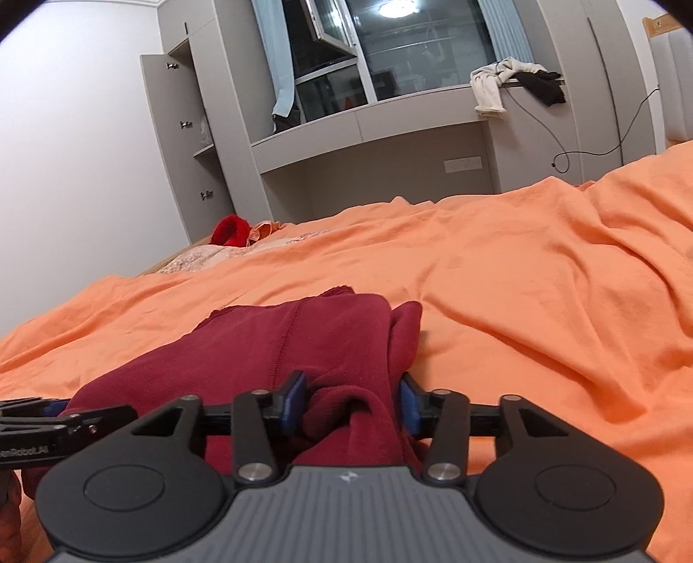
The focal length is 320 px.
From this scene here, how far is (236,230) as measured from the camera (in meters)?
1.33

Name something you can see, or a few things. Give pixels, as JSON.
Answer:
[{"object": "garment", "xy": [302, 341]}]

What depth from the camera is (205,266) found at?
3.042 feet

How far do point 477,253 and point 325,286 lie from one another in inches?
7.45

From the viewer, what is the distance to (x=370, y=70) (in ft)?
6.53

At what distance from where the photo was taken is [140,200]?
1.60 meters

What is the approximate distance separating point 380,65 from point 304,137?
3.402 ft

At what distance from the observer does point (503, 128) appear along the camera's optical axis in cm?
129.3

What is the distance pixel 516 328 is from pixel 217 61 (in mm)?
2274

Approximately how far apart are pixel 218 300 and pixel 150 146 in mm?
1893

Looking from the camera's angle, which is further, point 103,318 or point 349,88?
point 349,88

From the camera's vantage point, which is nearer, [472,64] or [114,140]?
[114,140]

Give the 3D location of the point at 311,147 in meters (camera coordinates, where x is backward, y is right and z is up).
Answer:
(-1.666, -0.237, 0.874)

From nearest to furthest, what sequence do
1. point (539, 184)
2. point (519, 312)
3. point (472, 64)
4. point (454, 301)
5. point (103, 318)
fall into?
point (519, 312) → point (454, 301) → point (539, 184) → point (103, 318) → point (472, 64)

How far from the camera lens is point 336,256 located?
1.568 ft

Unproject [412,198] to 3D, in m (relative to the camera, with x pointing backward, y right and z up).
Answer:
(-2.127, 0.414, 0.711)

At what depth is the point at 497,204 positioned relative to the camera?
471mm

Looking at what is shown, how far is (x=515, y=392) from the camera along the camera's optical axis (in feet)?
0.55
